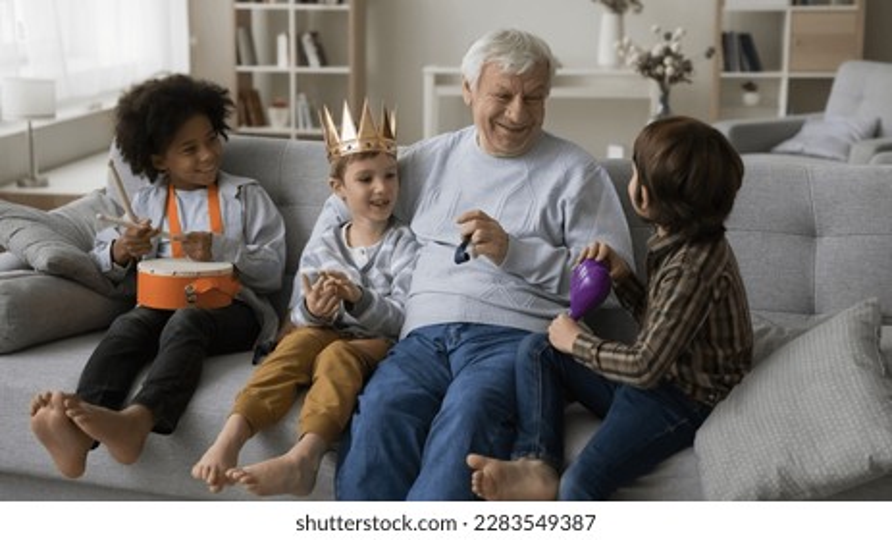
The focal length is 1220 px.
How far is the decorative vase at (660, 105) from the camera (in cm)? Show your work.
Edge pixels: (656, 82), (654, 121)
Real size ~ 19.0 cm
Size in the image = sqrt((656 - 654)**2 + (121 - 82)**2) = 39 px
Depth = focal length * real size / size in the image = 1220 * 19.0 / 39 = 594.4 cm
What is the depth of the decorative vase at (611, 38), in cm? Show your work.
Edge pixels: (613, 12), (606, 68)
Real size ~ 31.1 cm
Size in the image = sqrt((613 - 606)**2 + (68 - 12)**2) = 56 px
Depth = focal length * real size / size in the image = 1220 * 31.1 / 56 = 677.5 cm
